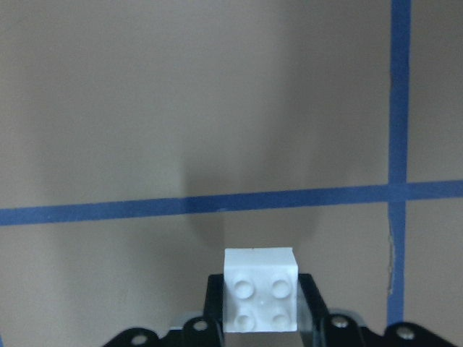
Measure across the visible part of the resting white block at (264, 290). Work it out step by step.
True size ≈ 3.0 cm
Endpoints: (225, 290), (296, 290)
Size in the image = 296 − 225 = 71 px
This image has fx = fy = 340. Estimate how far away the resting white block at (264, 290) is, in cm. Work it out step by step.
Distance from the camera = focal length × true size ÷ size in the image = 340 × 3.0 ÷ 71 = 14.4 cm
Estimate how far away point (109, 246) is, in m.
0.19
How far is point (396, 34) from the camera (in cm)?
17.1
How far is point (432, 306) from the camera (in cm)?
19.8
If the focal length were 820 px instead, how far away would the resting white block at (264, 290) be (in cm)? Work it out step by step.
Distance from the camera = focal length × true size ÷ size in the image = 820 × 3.0 ÷ 71 = 34.6 cm
